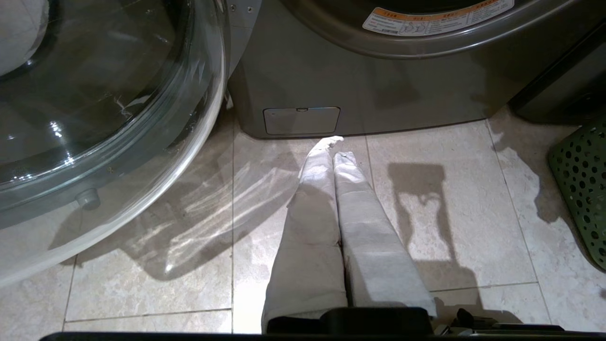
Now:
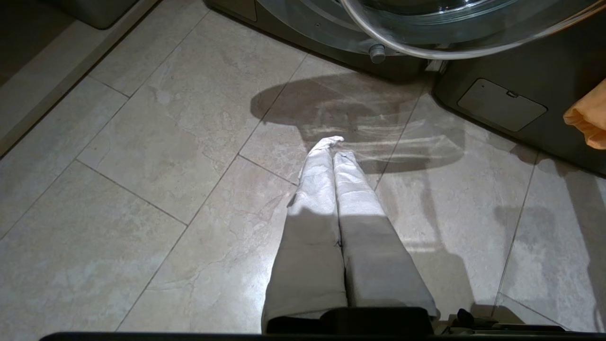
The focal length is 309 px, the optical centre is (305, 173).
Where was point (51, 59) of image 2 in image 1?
out of view
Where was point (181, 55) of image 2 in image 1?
out of view
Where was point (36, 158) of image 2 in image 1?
out of view
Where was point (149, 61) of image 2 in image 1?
out of view
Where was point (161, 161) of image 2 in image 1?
out of view
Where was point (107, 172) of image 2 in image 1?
out of view
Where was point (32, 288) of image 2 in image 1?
out of view
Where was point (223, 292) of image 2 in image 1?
out of view
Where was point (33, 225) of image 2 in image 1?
out of view
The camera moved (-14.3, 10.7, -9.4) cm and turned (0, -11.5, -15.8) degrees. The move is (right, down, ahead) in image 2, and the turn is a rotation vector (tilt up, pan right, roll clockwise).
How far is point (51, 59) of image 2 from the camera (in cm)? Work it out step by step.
Match in image 1: out of view, so can't triangulate
Depth ≈ 82.5 cm
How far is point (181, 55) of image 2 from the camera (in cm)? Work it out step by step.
Match in image 1: out of view, so can't triangulate
Depth ≈ 89.2 cm
